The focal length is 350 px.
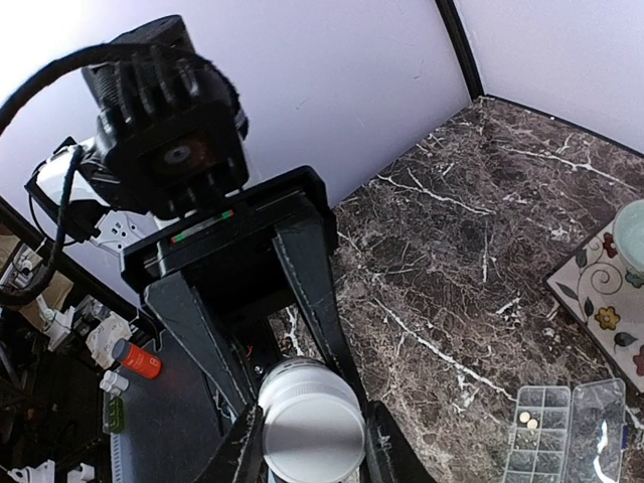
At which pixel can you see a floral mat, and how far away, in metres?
[604, 293], 0.331 metres

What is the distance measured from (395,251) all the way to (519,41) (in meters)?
0.511

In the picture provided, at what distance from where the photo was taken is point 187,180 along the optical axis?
9.4 centimetres

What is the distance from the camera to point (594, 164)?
17.71 inches

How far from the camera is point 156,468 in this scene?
1.688 feet

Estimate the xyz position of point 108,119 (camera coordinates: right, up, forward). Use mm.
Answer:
(-47, 28, 66)

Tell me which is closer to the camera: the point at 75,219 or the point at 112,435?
the point at 75,219

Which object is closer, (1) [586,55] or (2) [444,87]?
(1) [586,55]

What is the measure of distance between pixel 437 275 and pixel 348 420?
462 millimetres

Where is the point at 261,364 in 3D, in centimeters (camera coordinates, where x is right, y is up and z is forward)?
(-8.8, -20.8, 55.7)

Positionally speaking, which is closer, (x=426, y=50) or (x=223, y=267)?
(x=223, y=267)

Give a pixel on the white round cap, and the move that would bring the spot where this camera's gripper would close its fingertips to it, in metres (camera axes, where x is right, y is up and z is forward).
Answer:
(310, 421), offset (-0.001, 0.006, -0.013)

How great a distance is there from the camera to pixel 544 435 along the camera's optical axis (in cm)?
28.5

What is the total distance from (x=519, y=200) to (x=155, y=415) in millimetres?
804

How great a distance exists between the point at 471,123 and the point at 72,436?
3180 millimetres

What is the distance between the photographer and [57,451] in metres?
1.945

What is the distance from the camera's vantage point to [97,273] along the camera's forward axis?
0.665 m

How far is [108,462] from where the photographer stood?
579 mm

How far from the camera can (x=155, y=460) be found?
52.9 centimetres
